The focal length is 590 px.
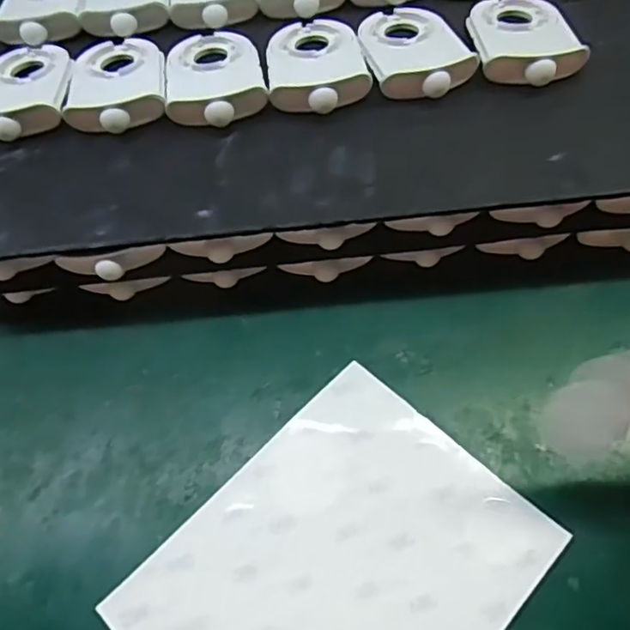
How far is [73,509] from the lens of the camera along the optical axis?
11.90 inches

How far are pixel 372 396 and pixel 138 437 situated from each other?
127 millimetres

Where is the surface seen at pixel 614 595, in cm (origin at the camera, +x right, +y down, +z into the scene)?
(13.4, 12.5, 26.5)

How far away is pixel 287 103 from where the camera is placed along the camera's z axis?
351 mm

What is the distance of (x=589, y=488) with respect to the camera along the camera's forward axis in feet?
0.951

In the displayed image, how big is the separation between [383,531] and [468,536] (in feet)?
0.130

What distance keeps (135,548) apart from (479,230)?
24.7 centimetres

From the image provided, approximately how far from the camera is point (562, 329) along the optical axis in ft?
1.109

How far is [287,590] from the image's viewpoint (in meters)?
0.274

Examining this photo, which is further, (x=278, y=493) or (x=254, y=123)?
(x=254, y=123)

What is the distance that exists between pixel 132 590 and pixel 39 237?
185 millimetres

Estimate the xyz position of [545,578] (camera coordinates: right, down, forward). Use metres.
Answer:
(0.104, 0.119, 0.269)

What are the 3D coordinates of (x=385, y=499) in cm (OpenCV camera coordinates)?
(3.5, 9.0, 29.0)

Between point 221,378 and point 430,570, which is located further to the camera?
point 221,378

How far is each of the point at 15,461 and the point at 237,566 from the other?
5.35 inches

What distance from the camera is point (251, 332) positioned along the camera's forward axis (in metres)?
0.348

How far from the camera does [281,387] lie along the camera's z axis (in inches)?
12.87

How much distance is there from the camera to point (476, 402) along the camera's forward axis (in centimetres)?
31.9

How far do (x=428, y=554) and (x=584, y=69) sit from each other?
293mm

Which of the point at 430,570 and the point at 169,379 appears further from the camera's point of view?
the point at 169,379

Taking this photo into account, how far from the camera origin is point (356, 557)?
279 mm
